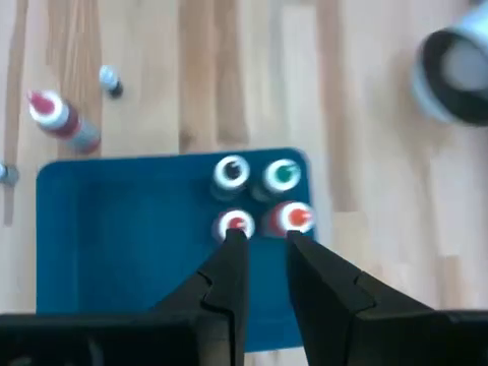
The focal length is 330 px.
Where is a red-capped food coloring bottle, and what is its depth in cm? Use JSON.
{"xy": [57, 117], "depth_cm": 28.0}
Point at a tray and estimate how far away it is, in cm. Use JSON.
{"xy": [127, 209], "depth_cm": 36.5}
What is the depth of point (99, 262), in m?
0.354
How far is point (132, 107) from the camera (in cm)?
38.5
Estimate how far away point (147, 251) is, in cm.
36.1
